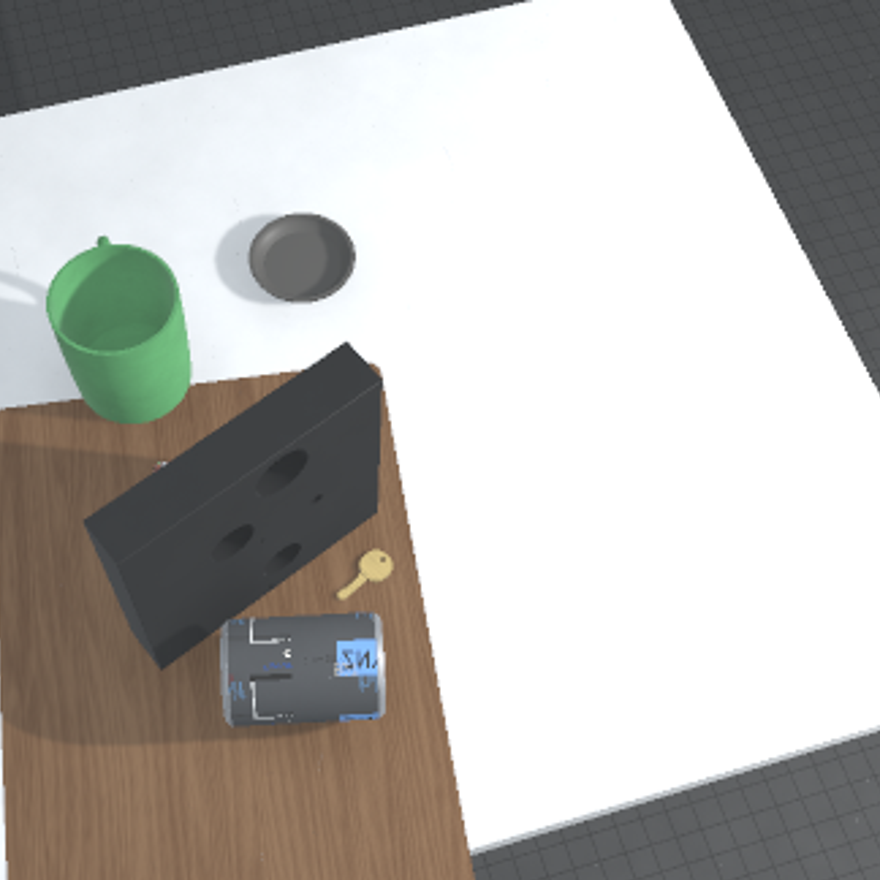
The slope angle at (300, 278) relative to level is 0°.
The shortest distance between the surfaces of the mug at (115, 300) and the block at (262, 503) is 13.2 centimeters.
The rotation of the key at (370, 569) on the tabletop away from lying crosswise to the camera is 44°.
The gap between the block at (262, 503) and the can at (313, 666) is 1.4 centimeters.
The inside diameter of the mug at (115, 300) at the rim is 9.1 centimeters.
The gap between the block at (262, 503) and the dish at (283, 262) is 15.8 centimeters.
